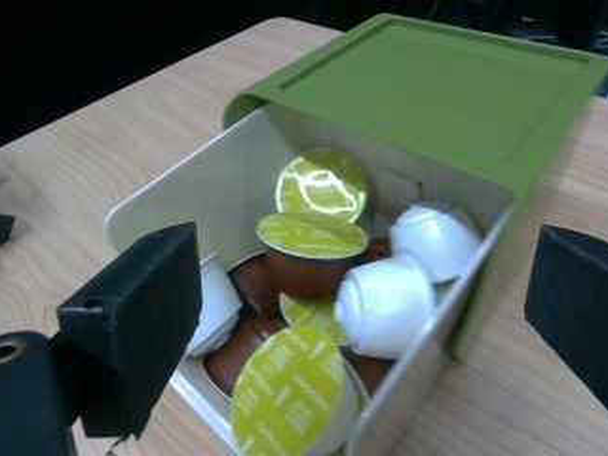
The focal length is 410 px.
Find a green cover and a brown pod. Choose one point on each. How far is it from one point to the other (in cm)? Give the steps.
Green cover: pixel (470, 95), depth ≈ 19.4 cm
Brown pod: pixel (223, 361), depth ≈ 19.1 cm
Offset across the image ≈ 17.0 cm
Depth offset = 19.4 − 19.1 = 0.3 cm
Distance = √(offset across the image² + depth offset²) = √(17.0² + 0.3²) = 17.0 cm
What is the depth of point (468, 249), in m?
0.190
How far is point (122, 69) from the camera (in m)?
0.820
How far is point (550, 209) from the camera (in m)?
0.308
